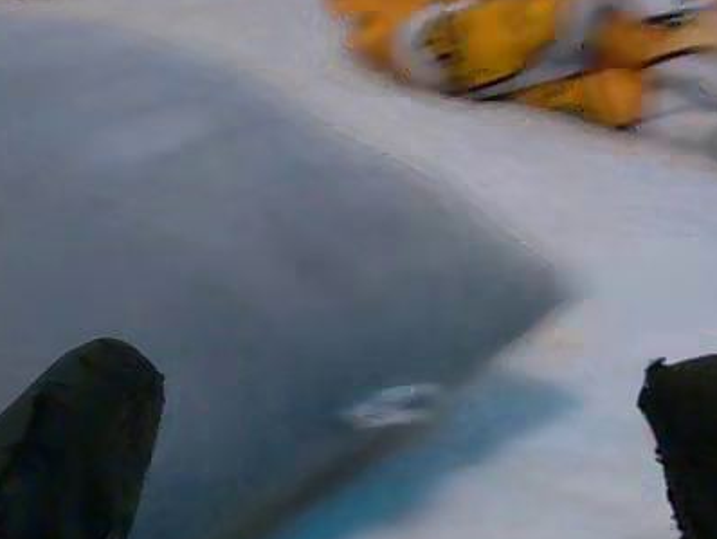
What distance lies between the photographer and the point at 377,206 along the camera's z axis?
0.823 ft

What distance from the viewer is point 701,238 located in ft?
1.48

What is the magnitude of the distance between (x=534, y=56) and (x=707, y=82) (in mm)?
136

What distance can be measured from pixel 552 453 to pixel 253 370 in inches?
6.01

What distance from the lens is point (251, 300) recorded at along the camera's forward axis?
0.22 m

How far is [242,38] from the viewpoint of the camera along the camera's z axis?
0.86 meters

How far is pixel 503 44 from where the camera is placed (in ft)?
1.99

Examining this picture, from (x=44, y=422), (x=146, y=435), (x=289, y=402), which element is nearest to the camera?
(x=44, y=422)

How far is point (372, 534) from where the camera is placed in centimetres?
25.7

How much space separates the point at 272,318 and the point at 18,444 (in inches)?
6.02

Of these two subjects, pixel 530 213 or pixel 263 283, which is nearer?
pixel 263 283

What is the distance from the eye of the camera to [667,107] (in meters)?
0.55

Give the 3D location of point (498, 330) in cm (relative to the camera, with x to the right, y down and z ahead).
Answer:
(4.8, 2.1, 25.1)

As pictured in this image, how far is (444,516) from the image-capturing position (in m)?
0.27

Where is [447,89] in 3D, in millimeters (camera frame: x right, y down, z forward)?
(78, -158, 658)

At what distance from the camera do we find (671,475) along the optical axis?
0.09 metres

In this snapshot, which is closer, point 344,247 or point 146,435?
point 146,435

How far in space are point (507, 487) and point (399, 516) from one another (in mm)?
50

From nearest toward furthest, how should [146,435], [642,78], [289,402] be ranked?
[146,435] < [289,402] < [642,78]

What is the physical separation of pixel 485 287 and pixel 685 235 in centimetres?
26.0

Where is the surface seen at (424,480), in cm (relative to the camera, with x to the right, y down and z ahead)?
(2.5, 8.3, 28.0)

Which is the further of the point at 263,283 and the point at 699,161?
the point at 699,161

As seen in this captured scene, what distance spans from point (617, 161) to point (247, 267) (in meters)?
0.40
